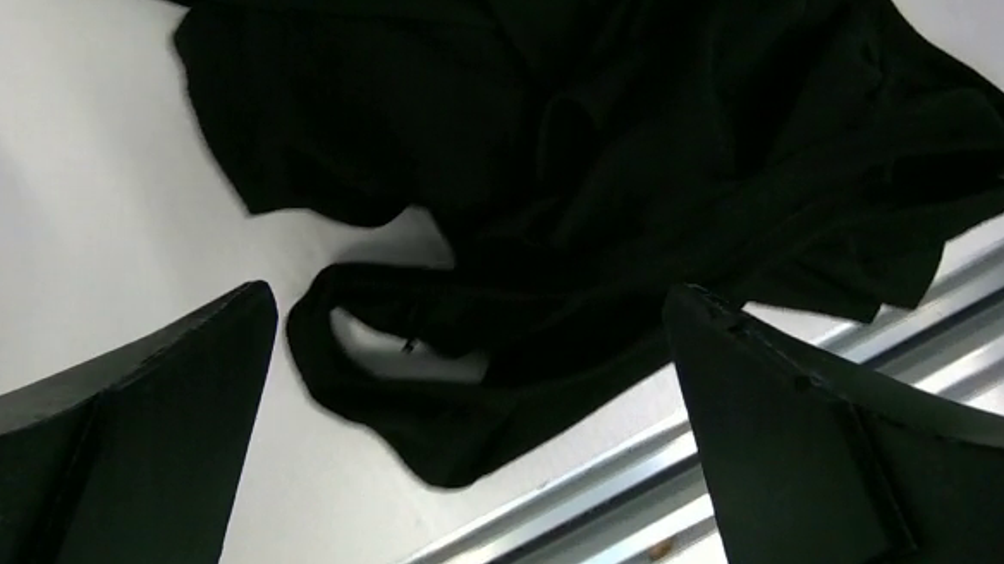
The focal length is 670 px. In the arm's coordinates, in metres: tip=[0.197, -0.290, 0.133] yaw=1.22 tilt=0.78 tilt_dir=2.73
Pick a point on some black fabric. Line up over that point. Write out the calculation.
Black fabric: pixel (585, 91)
Where the gripper would land: (460, 244)
Gap right in the picture ≈ 0.040 m
Gap up in the picture ≈ 0.055 m
Picture right, in the arm's axes = (cos(yaw), sin(yaw)) = (cos(1.22), sin(1.22)) = (0.344, 0.939)
Picture up, in the arm's axes = (-sin(yaw), cos(yaw)) = (-0.939, 0.344)
Move = gap right · picture right + gap up · picture up = 0.040 · (0.344, 0.939) + 0.055 · (-0.939, 0.344) = (-0.038, 0.056) m
New position = tip + move = (0.197, -0.290) + (-0.038, 0.056) = (0.159, -0.234) m
Length of the move = √((-0.038)² + 0.056²) = 0.068 m
Already lined up (within 0.02 m)? 0.068 ≥ 0.02, so no
